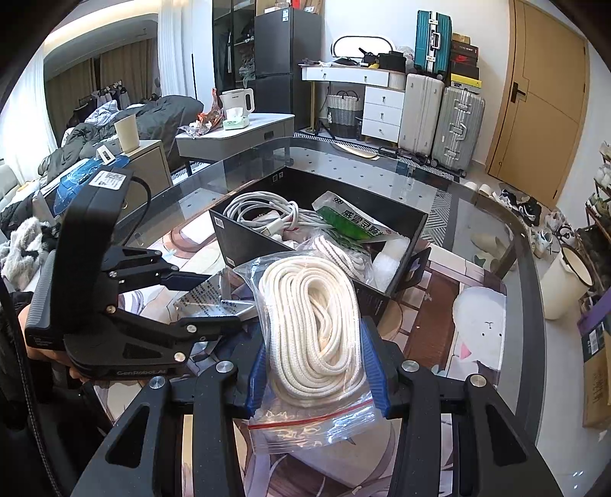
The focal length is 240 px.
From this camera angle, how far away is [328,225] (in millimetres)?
246

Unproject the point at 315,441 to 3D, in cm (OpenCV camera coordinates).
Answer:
(-0.1, 8.7, 9.2)

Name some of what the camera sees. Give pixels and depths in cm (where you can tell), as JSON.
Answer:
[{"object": "grey side table", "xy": [237, 134], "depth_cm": 99.0}, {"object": "glass table", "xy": [497, 237]}]

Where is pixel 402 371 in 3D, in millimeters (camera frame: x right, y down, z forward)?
(30, 37, 73)

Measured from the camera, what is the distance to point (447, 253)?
28.0 centimetres

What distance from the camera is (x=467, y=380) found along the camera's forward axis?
6.3cm

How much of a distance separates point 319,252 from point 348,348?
0.250 feet

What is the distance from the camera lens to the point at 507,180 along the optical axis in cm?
166.4

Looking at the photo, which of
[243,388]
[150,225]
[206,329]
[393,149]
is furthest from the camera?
[393,149]

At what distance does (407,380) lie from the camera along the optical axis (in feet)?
0.23

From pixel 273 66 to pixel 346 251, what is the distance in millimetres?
2543

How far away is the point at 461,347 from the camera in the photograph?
187mm

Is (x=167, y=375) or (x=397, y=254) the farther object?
(x=397, y=254)

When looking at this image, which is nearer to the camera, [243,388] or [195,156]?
[243,388]

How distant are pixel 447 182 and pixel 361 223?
0.39 m

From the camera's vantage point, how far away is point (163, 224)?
312 millimetres

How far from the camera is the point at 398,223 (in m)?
0.23

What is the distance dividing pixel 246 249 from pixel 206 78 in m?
3.46
